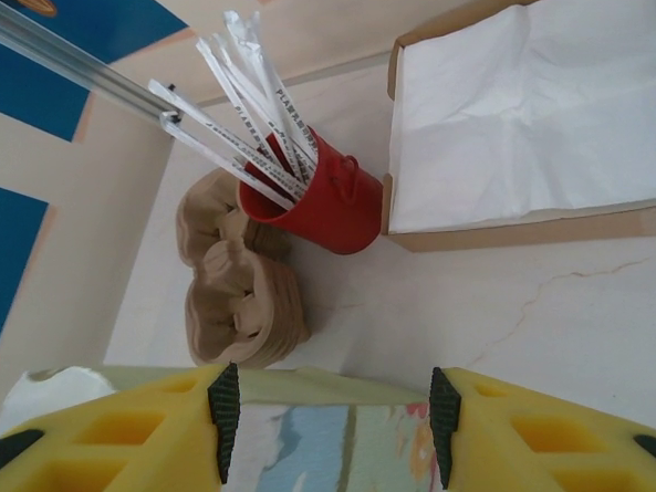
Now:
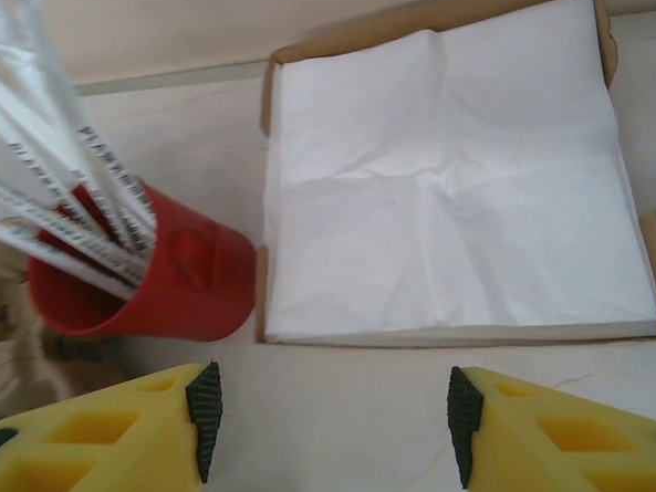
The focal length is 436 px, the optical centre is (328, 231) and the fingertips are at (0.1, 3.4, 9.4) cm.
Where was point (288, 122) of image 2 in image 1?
[408, 87]
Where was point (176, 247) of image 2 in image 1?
[329, 167]
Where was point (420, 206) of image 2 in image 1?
[504, 135]
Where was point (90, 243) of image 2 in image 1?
[275, 172]
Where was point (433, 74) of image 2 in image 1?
[518, 38]
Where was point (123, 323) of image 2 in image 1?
[293, 223]
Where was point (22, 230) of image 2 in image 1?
[238, 164]
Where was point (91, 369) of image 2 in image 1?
[272, 262]
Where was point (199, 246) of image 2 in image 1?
[345, 171]
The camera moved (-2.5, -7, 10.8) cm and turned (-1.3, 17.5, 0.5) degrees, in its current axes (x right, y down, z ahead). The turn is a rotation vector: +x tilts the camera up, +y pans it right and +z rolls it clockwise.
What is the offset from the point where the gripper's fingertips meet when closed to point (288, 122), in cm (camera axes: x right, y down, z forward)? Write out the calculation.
Match in image 1: (408, 87)
Lens distortion: small
Corrected for the turn = (408, 87) rotated by (1.3, -17.5, -0.5) degrees = (272, 77)
Parallax in y = 77 − 122 = -45 px
Pixels from centre = 77 − 231 = -154 px
Depth = (focal length × move down − pixels from centre × move ahead) ÷ parallax = (436 × (-7) − (-154) × 10.8) ÷ (-45) = (-3052 − (-1663.2)) ÷ (-45) = -1388.8 ÷ (-45) = 30.9 cm
Right of the camera = (x − centre x) × depth ÷ focal length = (288 − 328) × 30.9 ÷ 436 = -2.8 cm
Down from the camera = (y − centre y) × depth ÷ focal length = (122 − 231) × 30.9 ÷ 436 = -7.7 cm
Offset = (right, down, depth) − fingertips = (-2.8, -7.7, 30.9) − (0.1, 3.4, 9.4) = (-2.9, -11.1, 21.5) cm
Would the fingertips close on that exact spot? no
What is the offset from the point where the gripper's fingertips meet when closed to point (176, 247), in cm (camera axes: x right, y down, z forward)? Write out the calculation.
Match in image 1: (329, 167)
Lens distortion: small
Corrected for the turn = (329, 167) rotated by (1.3, -17.5, -0.5) degrees = (191, 154)
Parallax in y = 154 − 247 = -93 px
Pixels from centre = 154 − 231 = -77 px
Depth = (focal length × move down − pixels from centre × move ahead) ÷ parallax = (436 × (-7) − (-77) × 10.8) ÷ (-93) = (-3052 − (-831.6)) ÷ (-93) = -2220.4 ÷ (-93) = 23.9 cm
Right of the camera = (x − centre x) × depth ÷ focal length = (176 − 328) × 23.9 ÷ 436 = -8.3 cm
Down from the camera = (y − centre y) × depth ÷ focal length = (247 − 231) × 23.9 ÷ 436 = 0.9 cm
Offset = (right, down, depth) − fingertips = (-8.3, 0.9, 23.9) − (0.1, 3.4, 9.4) = (-8.4, -2.5, 14.5) cm
Would the fingertips close on that exact spot? no
